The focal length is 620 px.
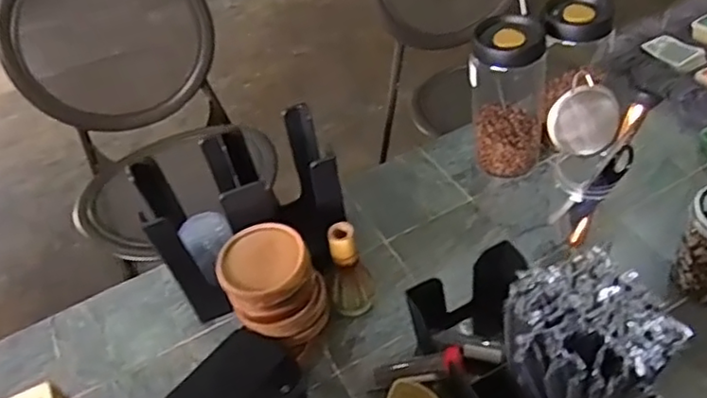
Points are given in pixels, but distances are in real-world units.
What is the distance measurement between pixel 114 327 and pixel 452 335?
1.479 ft

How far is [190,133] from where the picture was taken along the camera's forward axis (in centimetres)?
155.7

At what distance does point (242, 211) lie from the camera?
731 millimetres

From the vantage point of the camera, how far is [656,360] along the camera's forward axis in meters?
0.48

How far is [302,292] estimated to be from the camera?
27.76 inches

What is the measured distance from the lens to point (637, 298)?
51.9 cm

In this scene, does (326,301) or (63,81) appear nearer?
(326,301)

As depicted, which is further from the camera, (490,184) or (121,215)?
(121,215)

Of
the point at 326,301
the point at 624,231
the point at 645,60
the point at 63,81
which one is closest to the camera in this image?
the point at 326,301

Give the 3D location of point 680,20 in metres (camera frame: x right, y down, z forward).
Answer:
(0.621, -0.341, 1.130)

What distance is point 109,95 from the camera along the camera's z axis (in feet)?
8.55

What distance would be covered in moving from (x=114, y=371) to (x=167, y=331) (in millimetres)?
81

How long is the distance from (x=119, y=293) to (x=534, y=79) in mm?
662

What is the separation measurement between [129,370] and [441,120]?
2.796ft

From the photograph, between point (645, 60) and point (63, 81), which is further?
point (63, 81)

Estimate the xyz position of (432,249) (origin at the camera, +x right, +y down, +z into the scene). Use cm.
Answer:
(11.4, 7.3, 88.9)

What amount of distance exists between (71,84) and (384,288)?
6.932 ft

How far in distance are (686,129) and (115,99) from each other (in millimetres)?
2264

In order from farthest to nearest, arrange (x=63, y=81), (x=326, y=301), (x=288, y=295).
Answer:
1. (x=63, y=81)
2. (x=326, y=301)
3. (x=288, y=295)

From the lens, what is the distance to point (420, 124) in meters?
1.43

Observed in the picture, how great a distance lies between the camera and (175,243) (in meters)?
0.74

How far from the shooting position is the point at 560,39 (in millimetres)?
861

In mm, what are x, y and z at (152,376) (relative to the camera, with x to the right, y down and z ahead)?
(-252, 225, 805)
